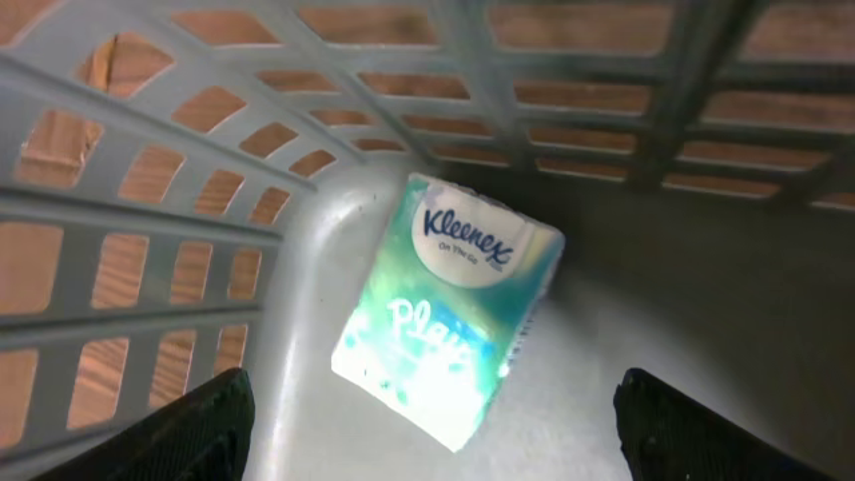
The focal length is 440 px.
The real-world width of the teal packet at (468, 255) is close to 52 millimetres.
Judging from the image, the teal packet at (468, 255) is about 73 millimetres long.
